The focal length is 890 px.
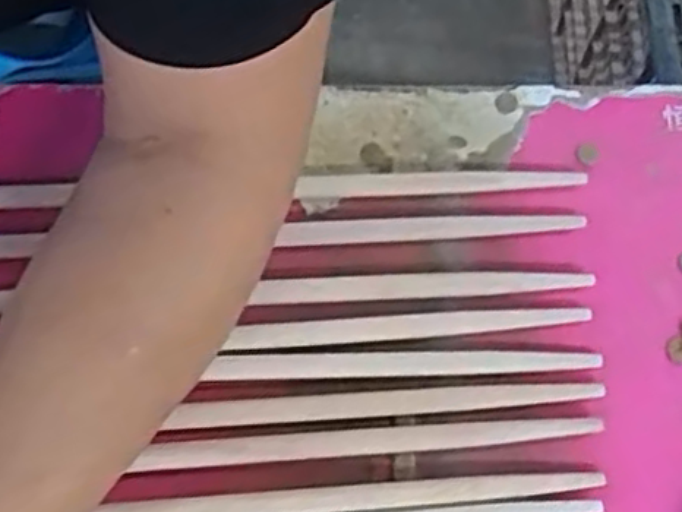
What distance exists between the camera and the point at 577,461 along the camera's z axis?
37.2cm

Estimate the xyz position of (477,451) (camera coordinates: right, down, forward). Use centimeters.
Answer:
(5.8, 8.2, 37.7)

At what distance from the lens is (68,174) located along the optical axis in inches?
16.65

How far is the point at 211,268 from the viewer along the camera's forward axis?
0.329 meters

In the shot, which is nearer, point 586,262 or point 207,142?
point 207,142

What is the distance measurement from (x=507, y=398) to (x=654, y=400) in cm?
6.4

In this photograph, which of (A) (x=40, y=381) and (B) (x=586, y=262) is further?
(B) (x=586, y=262)

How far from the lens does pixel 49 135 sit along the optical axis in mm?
426

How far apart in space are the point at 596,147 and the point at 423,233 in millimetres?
93

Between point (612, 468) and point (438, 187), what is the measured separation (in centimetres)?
14.3

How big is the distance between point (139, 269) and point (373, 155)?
138mm

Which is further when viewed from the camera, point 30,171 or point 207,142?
point 30,171

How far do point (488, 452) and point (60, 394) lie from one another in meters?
0.171

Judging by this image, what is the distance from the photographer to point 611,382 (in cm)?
38.1

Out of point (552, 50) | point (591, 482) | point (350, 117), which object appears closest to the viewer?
point (591, 482)

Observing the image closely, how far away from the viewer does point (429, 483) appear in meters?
0.374

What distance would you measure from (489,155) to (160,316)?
17.4 centimetres

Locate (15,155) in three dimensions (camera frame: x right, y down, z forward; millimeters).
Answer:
(-148, -46, 422)

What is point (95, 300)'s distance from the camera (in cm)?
32.3

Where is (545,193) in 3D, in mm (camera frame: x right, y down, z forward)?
(93, -28, 402)

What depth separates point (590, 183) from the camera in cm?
40.5

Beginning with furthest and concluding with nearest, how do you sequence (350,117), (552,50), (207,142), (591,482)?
1. (552,50)
2. (350,117)
3. (591,482)
4. (207,142)

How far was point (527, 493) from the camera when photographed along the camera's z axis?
0.371 meters
